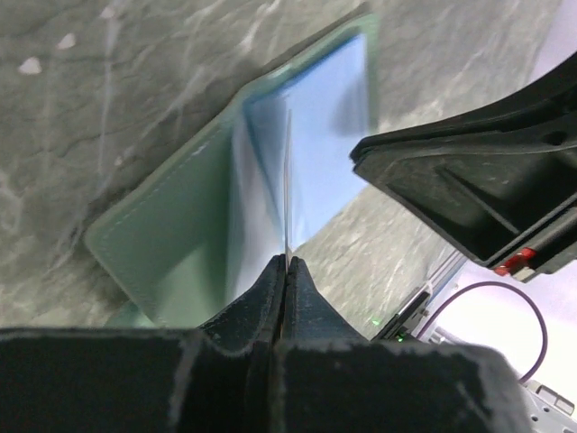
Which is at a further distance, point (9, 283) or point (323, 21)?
point (323, 21)

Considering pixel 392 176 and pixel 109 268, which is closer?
pixel 109 268

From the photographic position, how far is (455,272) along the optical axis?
2.195 ft

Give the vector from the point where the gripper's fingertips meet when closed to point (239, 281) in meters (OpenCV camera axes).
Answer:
(-0.025, 0.014, 0.043)

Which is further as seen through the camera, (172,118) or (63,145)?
(172,118)

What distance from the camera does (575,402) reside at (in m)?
0.663

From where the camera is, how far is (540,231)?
0.167 m

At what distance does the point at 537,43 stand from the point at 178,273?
47.7 centimetres

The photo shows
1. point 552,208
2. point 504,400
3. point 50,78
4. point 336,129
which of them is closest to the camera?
point 504,400

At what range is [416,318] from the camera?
566 millimetres

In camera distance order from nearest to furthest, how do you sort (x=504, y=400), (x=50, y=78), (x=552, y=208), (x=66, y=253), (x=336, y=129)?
(x=504, y=400) < (x=50, y=78) < (x=66, y=253) < (x=552, y=208) < (x=336, y=129)

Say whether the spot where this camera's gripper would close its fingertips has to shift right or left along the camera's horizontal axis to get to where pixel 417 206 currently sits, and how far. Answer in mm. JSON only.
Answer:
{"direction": "right", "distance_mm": 61}

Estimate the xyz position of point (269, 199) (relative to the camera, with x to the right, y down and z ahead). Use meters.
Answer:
(-0.009, -0.008, 0.186)

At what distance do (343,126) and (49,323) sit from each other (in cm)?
15.3

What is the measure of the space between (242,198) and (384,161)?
0.213ft

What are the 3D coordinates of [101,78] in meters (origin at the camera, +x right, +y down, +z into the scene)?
(-0.053, -0.039, 0.112)

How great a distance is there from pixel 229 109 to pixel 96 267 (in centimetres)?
7.5

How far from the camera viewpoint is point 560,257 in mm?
172

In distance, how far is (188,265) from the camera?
166 mm

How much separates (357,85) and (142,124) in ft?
0.368

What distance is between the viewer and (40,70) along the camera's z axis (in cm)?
10.1

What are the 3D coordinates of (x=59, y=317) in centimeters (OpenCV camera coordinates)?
(-8.0, 3.5, 13.7)

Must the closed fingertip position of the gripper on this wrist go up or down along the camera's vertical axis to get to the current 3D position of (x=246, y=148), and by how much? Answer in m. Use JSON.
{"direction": "up", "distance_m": 0.046}

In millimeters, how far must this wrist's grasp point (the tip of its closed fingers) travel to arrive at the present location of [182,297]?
54

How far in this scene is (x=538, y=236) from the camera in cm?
16.9

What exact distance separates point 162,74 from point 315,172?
0.307 feet

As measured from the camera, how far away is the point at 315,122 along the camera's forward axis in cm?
18.2
